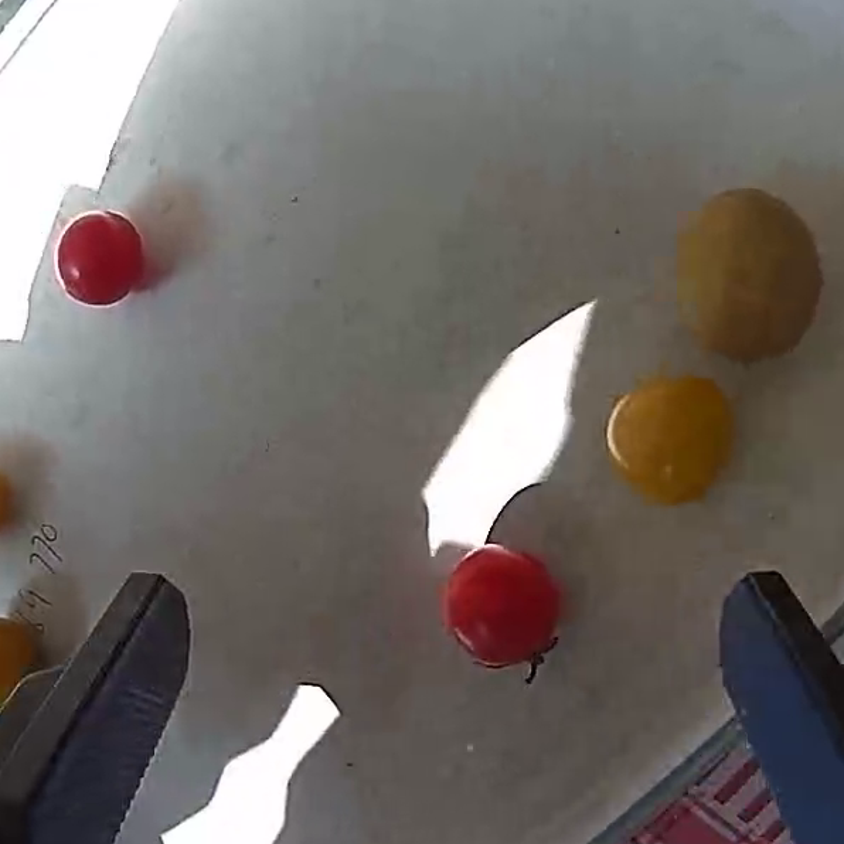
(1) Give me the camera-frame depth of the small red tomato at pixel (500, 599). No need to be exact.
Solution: approximately 15 centimetres
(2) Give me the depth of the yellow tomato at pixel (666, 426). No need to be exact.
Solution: approximately 14 centimetres
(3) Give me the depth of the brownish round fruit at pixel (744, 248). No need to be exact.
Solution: approximately 13 centimetres
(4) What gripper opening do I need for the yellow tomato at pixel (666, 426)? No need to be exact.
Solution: approximately 2 centimetres
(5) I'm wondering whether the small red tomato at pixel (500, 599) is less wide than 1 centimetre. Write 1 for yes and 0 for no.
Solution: 0
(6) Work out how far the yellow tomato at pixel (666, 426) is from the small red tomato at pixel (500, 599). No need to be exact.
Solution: approximately 4 centimetres
